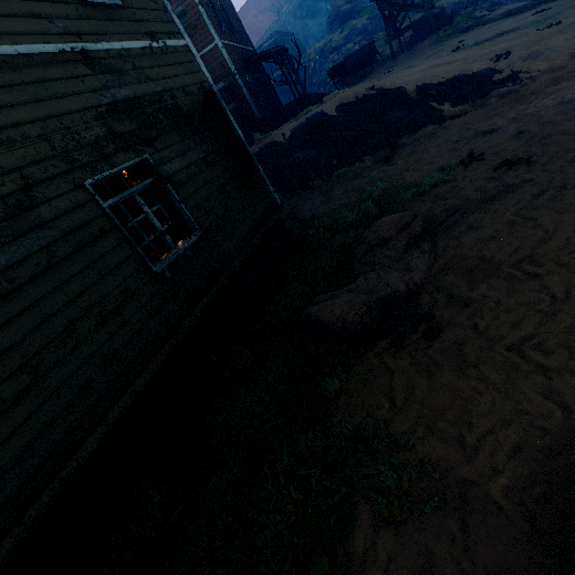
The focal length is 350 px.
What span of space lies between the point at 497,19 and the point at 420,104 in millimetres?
12991

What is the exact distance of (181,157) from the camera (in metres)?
6.63

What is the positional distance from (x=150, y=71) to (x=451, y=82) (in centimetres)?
1006

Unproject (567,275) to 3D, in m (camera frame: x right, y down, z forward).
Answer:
(2.99, -0.12, 3.69)

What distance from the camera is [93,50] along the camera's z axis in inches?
221

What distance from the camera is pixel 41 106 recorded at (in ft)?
15.3

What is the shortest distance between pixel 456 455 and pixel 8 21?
22.9ft

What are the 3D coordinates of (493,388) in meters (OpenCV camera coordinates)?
(1.83, 0.90, 3.08)

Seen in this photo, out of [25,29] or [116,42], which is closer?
[25,29]

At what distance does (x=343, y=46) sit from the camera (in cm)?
3475

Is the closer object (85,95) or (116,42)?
(85,95)

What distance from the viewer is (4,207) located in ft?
13.0

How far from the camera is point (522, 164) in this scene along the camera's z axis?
252 inches

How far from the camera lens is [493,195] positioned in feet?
19.7

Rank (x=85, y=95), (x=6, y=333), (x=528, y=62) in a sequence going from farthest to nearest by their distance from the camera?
(x=528, y=62) → (x=85, y=95) → (x=6, y=333)

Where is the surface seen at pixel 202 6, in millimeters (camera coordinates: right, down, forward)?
(-4148, -13911, 17883)

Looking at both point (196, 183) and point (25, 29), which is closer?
point (25, 29)

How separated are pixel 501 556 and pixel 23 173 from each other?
226 inches

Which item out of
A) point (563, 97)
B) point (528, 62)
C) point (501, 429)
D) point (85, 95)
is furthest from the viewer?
point (528, 62)

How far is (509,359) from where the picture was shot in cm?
323

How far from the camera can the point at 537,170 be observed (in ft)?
19.4

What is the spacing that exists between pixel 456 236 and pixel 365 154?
26.8 feet

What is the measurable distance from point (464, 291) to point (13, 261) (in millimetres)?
5164
